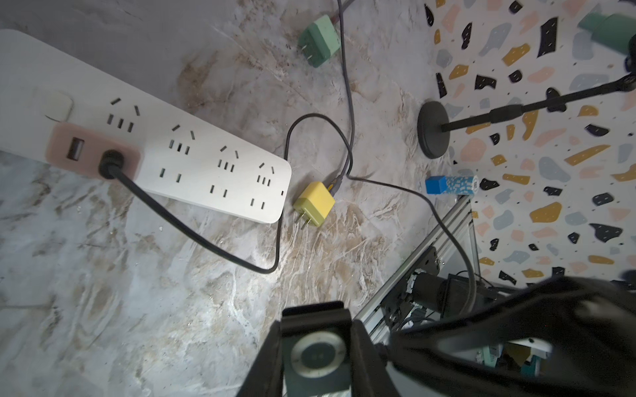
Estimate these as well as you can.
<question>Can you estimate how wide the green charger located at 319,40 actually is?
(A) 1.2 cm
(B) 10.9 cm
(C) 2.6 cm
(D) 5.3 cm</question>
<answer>(D) 5.3 cm</answer>
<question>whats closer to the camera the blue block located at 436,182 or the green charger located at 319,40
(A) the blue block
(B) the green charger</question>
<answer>(B) the green charger</answer>
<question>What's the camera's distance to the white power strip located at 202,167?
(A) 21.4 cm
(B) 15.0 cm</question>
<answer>(A) 21.4 cm</answer>
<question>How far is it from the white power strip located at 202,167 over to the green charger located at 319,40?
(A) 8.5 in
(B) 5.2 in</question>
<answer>(A) 8.5 in</answer>
